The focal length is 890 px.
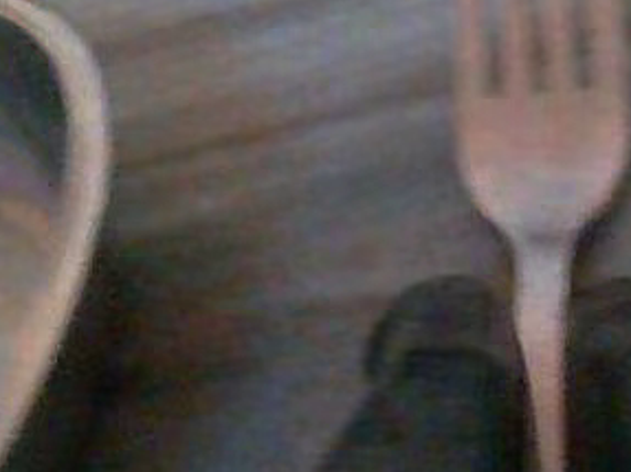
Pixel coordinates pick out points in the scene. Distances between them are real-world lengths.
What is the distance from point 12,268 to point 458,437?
0.09 m

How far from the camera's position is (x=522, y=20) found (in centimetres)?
13.1

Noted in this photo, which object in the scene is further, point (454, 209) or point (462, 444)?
point (454, 209)

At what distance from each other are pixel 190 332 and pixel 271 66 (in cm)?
5.0

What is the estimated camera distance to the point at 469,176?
0.12 meters

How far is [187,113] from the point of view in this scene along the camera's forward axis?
0.15 metres

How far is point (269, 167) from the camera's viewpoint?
0.13 metres

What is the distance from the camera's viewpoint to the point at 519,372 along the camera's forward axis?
3.44 inches

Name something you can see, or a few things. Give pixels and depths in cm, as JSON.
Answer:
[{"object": "fork", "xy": [539, 124], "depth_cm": 12.1}]

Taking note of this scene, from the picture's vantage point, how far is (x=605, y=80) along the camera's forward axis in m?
0.12

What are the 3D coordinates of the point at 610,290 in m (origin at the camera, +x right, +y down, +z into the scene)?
(0.033, 0.006, 0.098)

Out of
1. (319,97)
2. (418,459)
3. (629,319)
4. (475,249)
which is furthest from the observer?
(319,97)

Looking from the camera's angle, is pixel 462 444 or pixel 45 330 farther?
pixel 45 330

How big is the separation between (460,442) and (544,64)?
0.07 metres

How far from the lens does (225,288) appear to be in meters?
0.12

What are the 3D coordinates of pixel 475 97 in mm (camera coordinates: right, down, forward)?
(23, -20, 126)

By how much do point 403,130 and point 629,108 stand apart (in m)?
0.03

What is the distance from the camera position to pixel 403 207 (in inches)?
4.57
